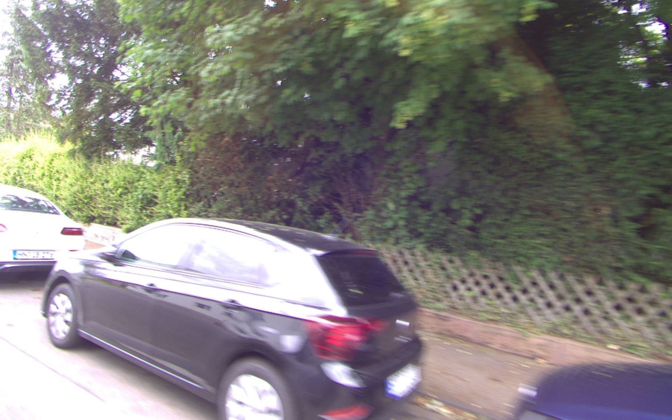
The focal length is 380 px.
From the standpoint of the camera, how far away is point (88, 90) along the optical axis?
8728 millimetres

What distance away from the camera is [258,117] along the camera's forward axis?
17.4 feet

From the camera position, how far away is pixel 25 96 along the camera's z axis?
18.3m

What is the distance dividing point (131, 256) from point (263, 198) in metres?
4.09

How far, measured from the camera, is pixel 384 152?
20.9 ft

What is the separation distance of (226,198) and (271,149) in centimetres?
148

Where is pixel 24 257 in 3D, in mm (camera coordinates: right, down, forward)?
(-4422, 642, 5274)

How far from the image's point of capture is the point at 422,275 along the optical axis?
18.7 feet

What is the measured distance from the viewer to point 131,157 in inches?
368

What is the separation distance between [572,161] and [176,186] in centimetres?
725

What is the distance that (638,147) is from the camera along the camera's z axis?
4413 millimetres

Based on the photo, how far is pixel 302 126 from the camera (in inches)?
253

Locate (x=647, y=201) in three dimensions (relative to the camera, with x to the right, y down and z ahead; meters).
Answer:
(3.73, -0.09, 4.65)

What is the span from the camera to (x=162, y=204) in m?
8.49

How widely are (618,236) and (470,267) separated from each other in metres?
1.71

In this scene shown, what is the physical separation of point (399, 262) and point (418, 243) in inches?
16.8

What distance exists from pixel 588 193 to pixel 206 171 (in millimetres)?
6625

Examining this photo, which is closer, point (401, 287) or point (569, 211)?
point (569, 211)

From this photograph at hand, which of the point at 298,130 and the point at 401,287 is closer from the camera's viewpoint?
the point at 401,287

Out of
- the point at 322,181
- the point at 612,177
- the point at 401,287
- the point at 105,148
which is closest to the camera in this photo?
the point at 612,177

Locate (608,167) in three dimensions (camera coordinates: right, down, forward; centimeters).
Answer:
(321, -48, 457)

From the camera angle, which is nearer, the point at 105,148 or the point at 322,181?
the point at 322,181

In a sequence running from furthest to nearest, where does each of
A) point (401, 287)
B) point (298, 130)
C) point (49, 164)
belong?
point (49, 164) > point (298, 130) > point (401, 287)
